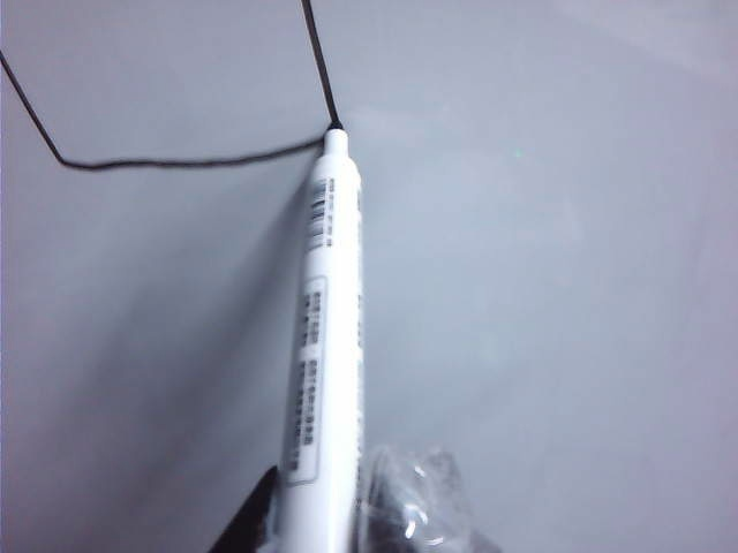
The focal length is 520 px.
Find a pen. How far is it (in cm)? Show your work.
Position in the image: (328, 324)
Edge pixels: (295, 339), (362, 346)
Span in the image = √((362 − 295)² + (346 − 339)²) = 67 px
Actual span ≈ 1.4 cm
Distance = focal length × actual span / span in the image = 520 × 1.4 / 67 = 10.9 cm
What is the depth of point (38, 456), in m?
0.25
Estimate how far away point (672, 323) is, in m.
0.18
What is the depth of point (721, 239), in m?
0.16
